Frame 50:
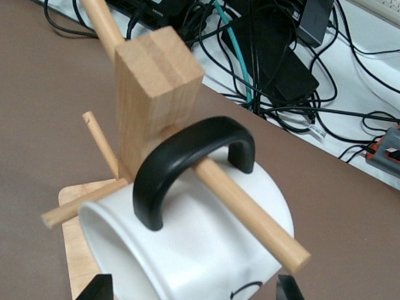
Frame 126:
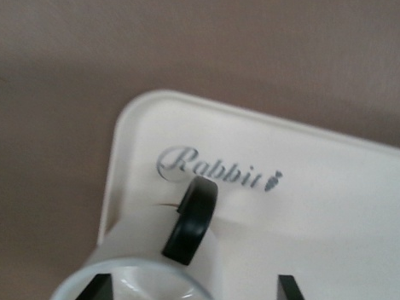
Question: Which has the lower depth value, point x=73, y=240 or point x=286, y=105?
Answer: point x=286, y=105

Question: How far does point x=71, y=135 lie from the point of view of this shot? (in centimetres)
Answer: 23.8 centimeters

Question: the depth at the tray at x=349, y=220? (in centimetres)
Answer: 23.1 centimeters

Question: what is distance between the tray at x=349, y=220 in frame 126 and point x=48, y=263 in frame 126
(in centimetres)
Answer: 23.3 centimeters

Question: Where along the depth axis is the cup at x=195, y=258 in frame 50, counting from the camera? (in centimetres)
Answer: 14.2 centimeters

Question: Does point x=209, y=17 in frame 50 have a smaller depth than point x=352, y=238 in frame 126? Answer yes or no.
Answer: no

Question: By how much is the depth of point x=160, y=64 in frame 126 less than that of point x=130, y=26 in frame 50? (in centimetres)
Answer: 31.4 centimeters

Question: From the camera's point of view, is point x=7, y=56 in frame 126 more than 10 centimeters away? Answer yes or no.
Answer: yes

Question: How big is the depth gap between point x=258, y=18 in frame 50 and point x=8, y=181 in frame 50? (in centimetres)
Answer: 16.5 centimeters

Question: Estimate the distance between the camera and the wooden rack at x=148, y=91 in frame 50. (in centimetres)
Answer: 11.9 centimeters

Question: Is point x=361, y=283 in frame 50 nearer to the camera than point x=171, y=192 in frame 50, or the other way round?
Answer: point x=171, y=192 in frame 50

